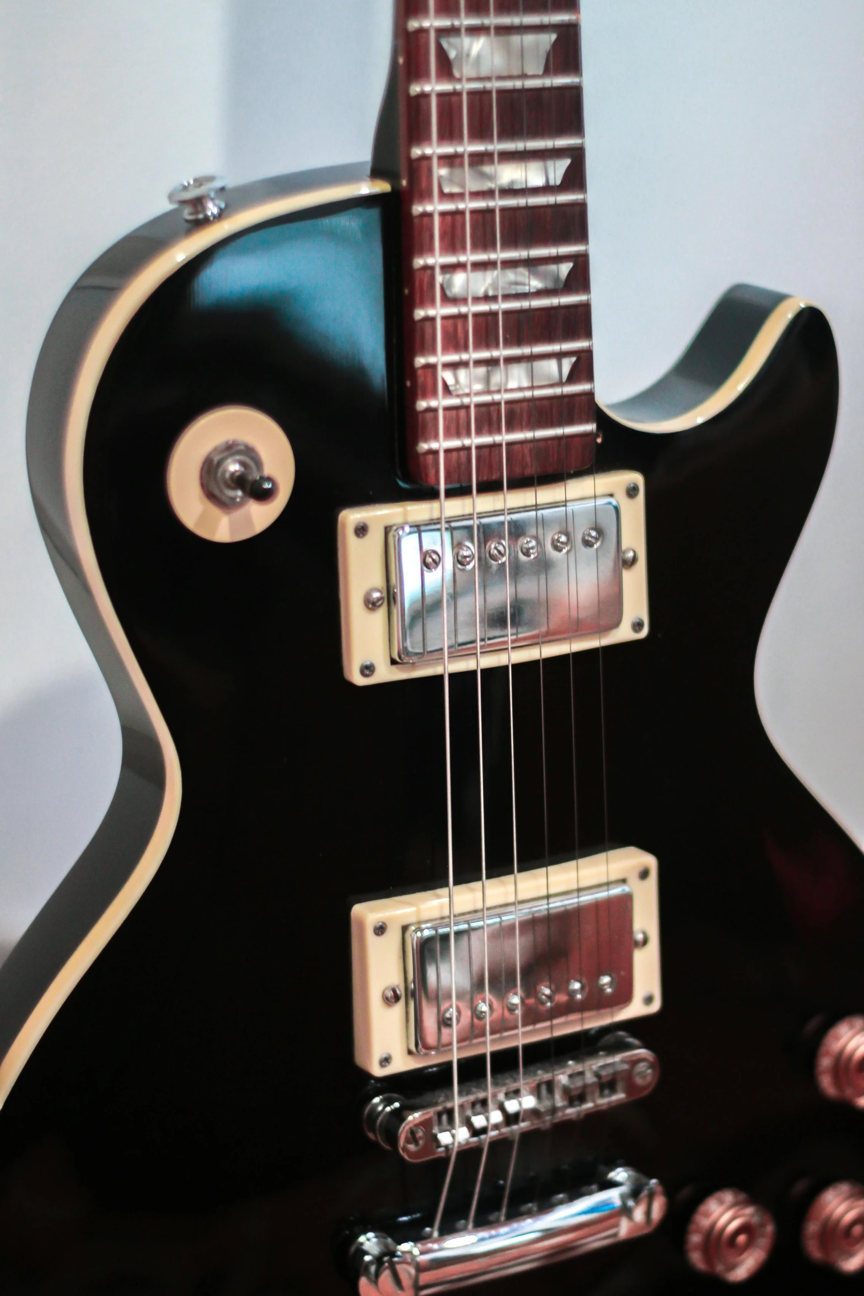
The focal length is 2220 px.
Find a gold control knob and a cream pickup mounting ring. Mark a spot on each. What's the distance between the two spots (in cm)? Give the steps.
Gold control knob: at (729, 1237), depth ≈ 65.9 cm
Cream pickup mounting ring: at (508, 568), depth ≈ 60.7 cm
Gap in the image plane ≈ 20.8 cm
Depth gap = 65.9 - 60.7 = 5.2 cm
Distance = √(gap in the image plane² + depth gap²) = √(20.8² + 5.2²) = 21.4 cm
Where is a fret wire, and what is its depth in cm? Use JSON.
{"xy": [508, 395], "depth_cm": 60.7}
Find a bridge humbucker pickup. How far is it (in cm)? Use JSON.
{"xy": [514, 953], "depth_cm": 62.2}
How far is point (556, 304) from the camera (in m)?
0.611
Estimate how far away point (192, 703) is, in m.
0.582
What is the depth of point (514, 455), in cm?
60.8
